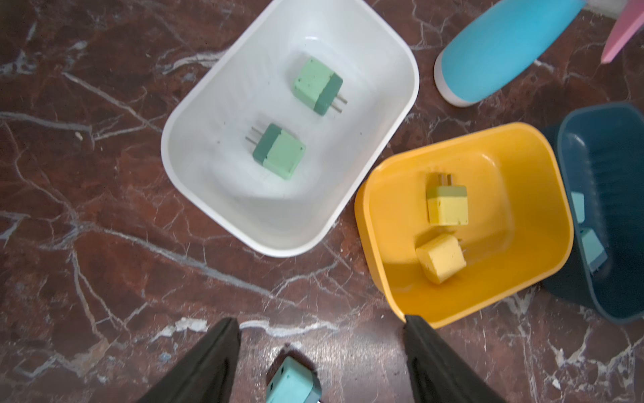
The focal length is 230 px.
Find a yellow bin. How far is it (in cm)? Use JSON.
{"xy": [515, 238], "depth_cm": 30.9}
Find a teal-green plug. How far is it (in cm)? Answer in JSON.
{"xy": [318, 83], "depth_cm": 25.1}
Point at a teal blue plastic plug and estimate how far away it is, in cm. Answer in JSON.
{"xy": [293, 385], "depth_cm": 22.8}
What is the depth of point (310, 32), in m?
0.271
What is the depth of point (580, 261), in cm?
26.1
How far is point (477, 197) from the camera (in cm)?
31.1
